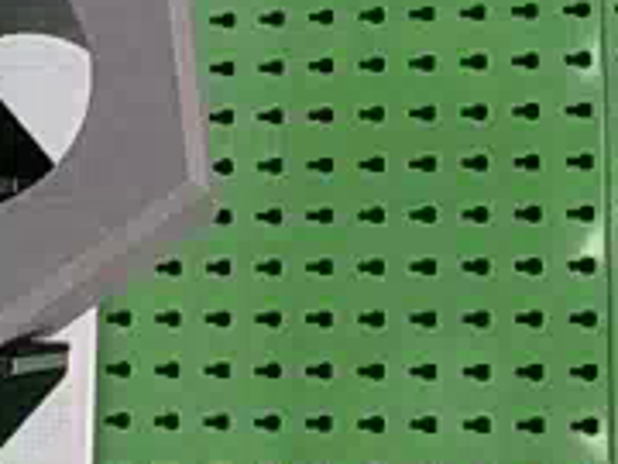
Distance of point x=454, y=177 from the lens? No need to be exact. Answer in a sentence. Point x=454, y=177 is at a depth of 0.70 m.
Distance of point x=135, y=462 from the lens? No need to be exact. Answer in a sentence. Point x=135, y=462 is at a depth of 0.71 m.
Distance of point x=616, y=232 from the lens? No need to be exact. Answer in a sentence. Point x=616, y=232 is at a depth of 0.67 m.
Distance of point x=499, y=235 from the lens? No need to be exact. Answer in a sentence. Point x=499, y=235 is at a depth of 0.69 m.
Distance of point x=588, y=214 from the lens? No need to be exact. Answer in a sentence. Point x=588, y=214 is at a depth of 0.69 m.
Distance of point x=252, y=73 from the lens? No need to be exact. Answer in a sentence. Point x=252, y=73 is at a depth of 0.74 m.
